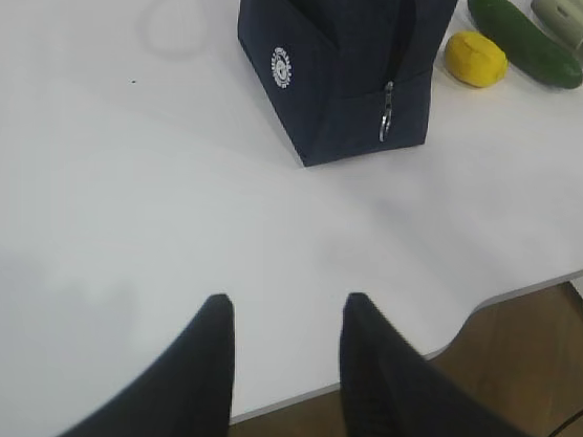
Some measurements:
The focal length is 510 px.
1. What's the distance between the surface at 535,420 and the surface at 404,157? I need it in m.
0.854m
2. Give the depth of the surface at 414,370 relative to the camera. I need it in m.
0.087m
3. In this image, is the surface at 554,413 over 2m away from the camera? (Y/N)
N
4. Tell me how far into the scene the surface at 201,174 sits, measured from the camera. I need it in m.
0.451m
5. Find which of the surface at 404,157 and the surface at 535,420 lies farther from the camera.
the surface at 535,420
